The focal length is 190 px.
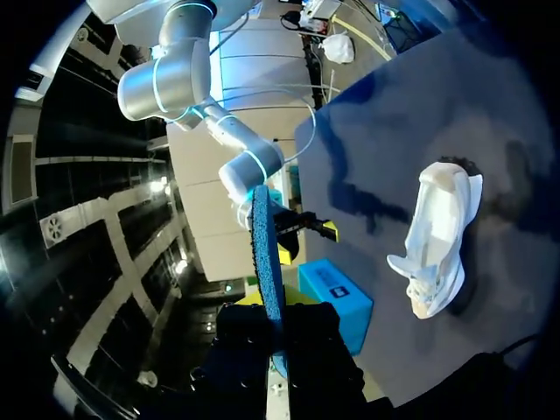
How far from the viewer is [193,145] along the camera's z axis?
185.8 cm

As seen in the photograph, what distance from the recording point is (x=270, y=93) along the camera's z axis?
183.4 centimetres

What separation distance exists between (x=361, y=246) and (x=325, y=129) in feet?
1.427

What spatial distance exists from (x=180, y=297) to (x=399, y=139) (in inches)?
324.96

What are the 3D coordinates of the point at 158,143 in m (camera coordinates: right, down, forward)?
(-4.178, -2.459, 5.127)

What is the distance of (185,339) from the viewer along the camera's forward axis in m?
5.197

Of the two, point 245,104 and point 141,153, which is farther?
point 141,153

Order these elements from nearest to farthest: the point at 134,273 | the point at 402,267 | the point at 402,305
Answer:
the point at 402,267 → the point at 402,305 → the point at 134,273

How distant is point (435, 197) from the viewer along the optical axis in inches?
8.25

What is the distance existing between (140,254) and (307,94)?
5935 millimetres

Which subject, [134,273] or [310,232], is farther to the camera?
[134,273]

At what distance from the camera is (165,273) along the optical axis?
5897 millimetres

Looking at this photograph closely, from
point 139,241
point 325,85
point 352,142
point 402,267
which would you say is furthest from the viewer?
point 139,241

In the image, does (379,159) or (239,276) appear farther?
(239,276)

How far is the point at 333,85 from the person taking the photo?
161.6 centimetres

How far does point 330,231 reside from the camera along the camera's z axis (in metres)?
0.299

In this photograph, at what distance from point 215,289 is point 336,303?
7.501 metres

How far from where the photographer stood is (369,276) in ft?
1.626

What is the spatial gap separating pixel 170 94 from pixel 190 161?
6.388ft

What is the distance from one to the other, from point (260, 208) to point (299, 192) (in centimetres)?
185.2

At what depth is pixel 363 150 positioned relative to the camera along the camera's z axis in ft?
1.470

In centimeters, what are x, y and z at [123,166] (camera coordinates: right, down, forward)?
(-466.3, -143.9, 397.9)

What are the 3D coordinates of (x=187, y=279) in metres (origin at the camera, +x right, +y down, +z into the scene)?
(-3.759, 2.691, 6.658)
